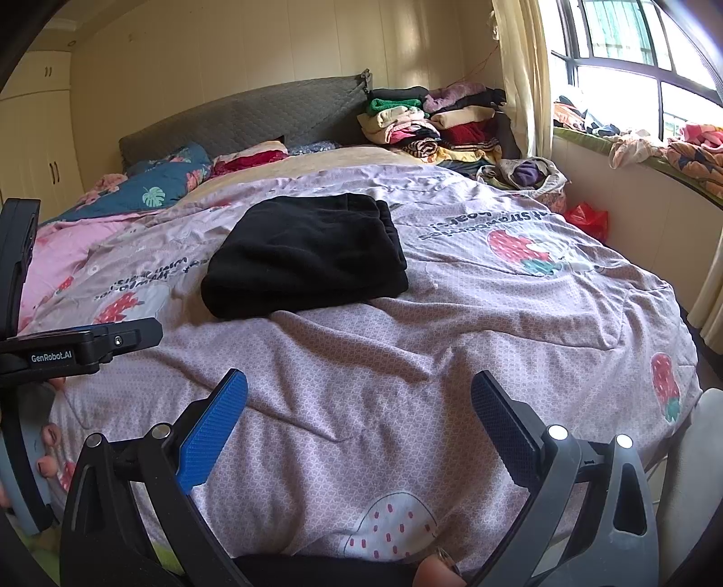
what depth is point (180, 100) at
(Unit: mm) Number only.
1515

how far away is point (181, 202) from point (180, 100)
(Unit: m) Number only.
1.503

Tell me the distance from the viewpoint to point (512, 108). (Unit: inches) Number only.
51.8

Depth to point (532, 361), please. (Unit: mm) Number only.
170

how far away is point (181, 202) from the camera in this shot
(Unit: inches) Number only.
39.4

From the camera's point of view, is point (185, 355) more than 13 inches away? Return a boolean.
false

